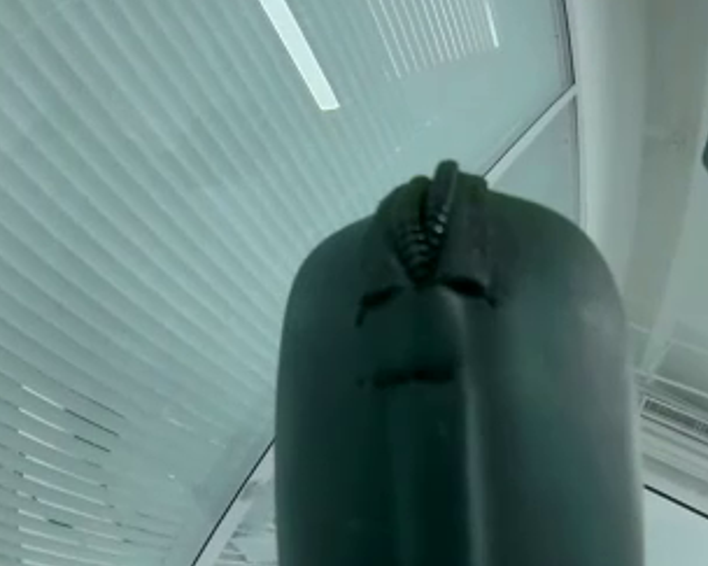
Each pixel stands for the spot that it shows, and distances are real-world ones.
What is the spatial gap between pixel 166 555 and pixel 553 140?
1313 millimetres

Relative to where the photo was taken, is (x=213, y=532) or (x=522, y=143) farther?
(x=522, y=143)

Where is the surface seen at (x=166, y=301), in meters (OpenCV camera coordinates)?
(-0.218, 0.012, 0.417)

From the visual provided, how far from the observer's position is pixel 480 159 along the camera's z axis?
75.2 centimetres

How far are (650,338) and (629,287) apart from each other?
627 mm

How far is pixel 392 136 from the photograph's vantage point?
23.13 inches

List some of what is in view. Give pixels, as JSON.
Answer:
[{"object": "case", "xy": [462, 439]}]

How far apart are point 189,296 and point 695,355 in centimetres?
359.4

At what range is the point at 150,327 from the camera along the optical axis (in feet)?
1.336

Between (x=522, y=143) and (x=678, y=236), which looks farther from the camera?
(x=678, y=236)

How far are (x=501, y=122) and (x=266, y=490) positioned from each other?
884 millimetres

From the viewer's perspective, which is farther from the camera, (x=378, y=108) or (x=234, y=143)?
(x=378, y=108)

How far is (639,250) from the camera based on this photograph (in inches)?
85.19

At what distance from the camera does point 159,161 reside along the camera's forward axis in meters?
0.388

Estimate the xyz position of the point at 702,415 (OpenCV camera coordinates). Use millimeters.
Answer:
(3179, 992, 2088)

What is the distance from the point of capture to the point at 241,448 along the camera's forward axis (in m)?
0.501

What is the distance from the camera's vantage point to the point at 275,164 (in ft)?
1.561

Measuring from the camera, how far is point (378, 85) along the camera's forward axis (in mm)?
548
